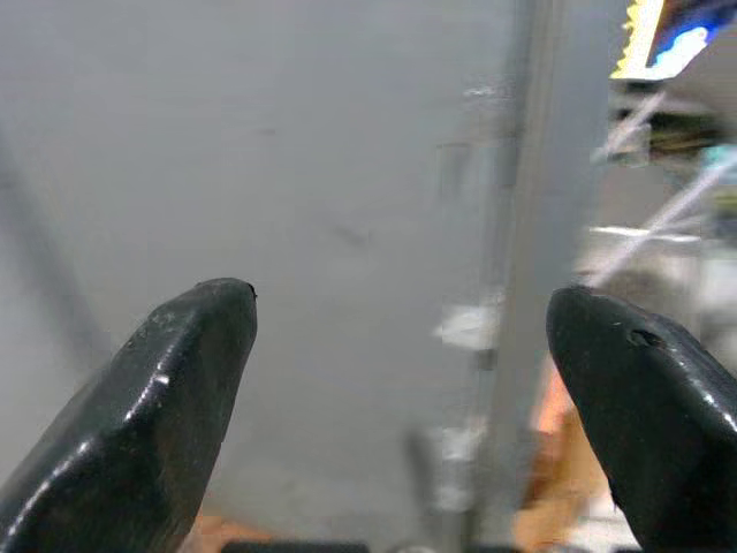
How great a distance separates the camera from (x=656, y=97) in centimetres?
116.6

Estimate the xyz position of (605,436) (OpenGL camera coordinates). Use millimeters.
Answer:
(40, -28, -82)

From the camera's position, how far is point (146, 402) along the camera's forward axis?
5.9 centimetres

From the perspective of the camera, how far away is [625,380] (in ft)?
0.248

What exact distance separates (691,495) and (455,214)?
0.222 m

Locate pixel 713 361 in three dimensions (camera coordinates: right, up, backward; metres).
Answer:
(0.048, -0.012, -0.066)

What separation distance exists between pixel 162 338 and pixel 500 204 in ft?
0.730

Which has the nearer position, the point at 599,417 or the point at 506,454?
the point at 599,417

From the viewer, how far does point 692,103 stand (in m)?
1.020

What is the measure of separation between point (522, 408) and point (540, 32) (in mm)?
252

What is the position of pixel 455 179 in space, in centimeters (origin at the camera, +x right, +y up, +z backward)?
(4.4, 5.4, -26.1)

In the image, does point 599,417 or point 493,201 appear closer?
point 599,417

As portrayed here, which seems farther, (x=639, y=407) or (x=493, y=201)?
(x=493, y=201)

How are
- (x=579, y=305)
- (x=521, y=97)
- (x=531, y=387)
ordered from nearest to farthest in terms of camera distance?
(x=579, y=305) → (x=521, y=97) → (x=531, y=387)

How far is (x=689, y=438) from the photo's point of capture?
62mm

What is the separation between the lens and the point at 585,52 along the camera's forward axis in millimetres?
209

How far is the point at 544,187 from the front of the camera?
24.8 centimetres

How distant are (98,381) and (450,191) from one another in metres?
0.228

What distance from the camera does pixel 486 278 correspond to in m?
0.293

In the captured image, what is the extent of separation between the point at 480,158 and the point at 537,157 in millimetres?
29

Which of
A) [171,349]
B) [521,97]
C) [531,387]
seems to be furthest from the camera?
[531,387]

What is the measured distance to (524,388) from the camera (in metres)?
0.336

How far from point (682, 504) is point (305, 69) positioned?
10.11 inches
